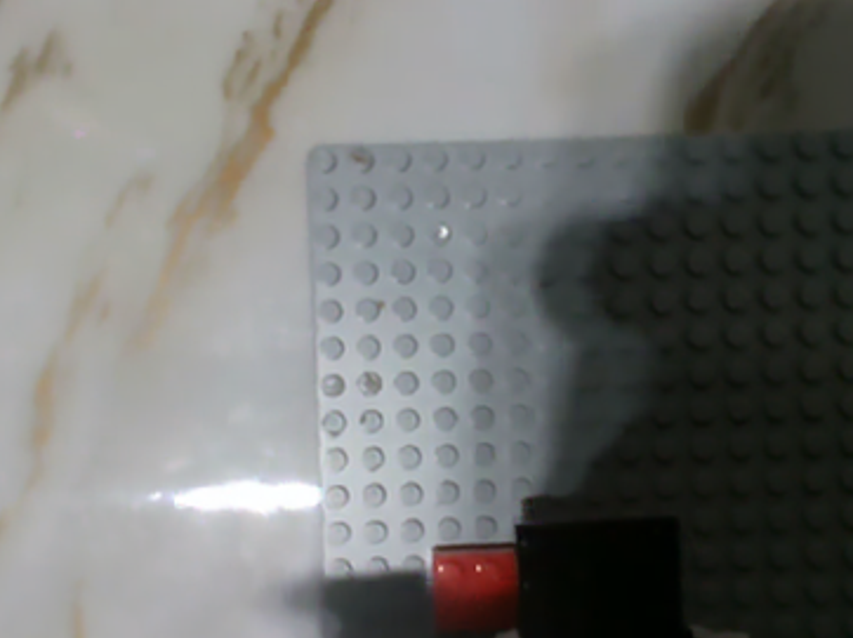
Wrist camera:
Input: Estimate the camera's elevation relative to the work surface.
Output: The lens's height over the work surface is 23 cm.
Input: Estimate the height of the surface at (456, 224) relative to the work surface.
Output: The surface at (456, 224) is 0 cm above the work surface.
